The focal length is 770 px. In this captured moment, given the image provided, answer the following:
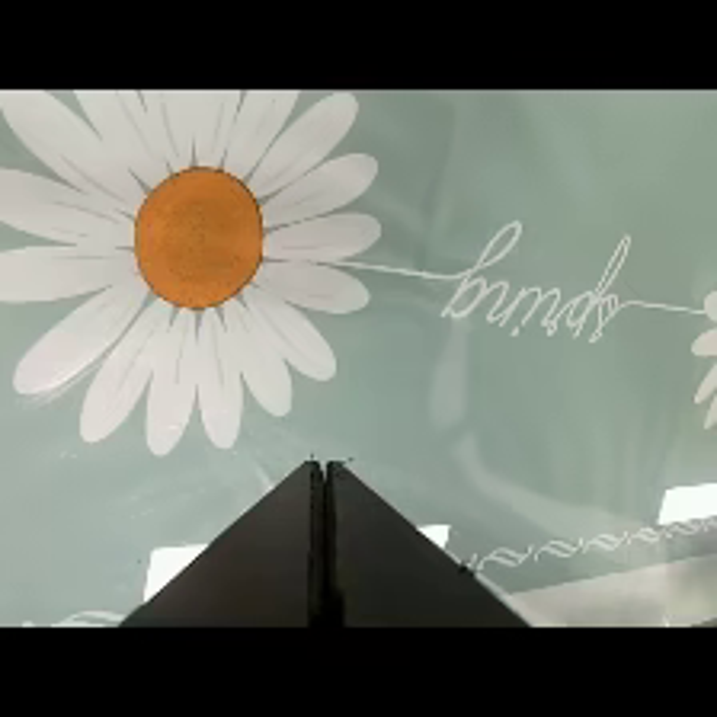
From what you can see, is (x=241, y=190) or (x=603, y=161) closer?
(x=241, y=190)

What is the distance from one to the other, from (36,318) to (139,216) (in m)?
0.036

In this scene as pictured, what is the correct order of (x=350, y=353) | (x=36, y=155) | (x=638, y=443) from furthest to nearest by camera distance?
(x=638, y=443) > (x=350, y=353) > (x=36, y=155)

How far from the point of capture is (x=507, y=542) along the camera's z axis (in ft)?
1.037

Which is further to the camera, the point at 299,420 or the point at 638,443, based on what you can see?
the point at 638,443

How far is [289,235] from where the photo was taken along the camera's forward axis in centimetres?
22.0

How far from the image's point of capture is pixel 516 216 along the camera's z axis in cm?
26.9

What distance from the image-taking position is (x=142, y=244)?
0.196 m

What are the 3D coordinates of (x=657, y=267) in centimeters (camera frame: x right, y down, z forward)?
(13.6, -4.4, 32.3)

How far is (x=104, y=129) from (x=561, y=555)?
0.262 meters

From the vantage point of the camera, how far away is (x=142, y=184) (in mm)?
192

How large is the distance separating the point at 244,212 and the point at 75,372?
0.062 metres

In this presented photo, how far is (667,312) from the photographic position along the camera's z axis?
0.336m

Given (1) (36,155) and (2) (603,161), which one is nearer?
(1) (36,155)

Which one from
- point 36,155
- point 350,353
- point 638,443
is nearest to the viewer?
point 36,155

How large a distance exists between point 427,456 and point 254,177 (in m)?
0.120

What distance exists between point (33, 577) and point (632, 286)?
0.248m

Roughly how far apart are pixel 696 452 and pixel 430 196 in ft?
0.735

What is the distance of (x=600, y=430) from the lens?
33.1cm

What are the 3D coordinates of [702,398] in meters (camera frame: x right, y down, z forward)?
(0.178, 0.013, 0.371)

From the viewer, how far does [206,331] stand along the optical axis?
0.698 ft

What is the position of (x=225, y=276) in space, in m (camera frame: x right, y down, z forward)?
(-0.030, -0.026, 0.212)

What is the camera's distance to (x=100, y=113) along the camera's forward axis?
183mm
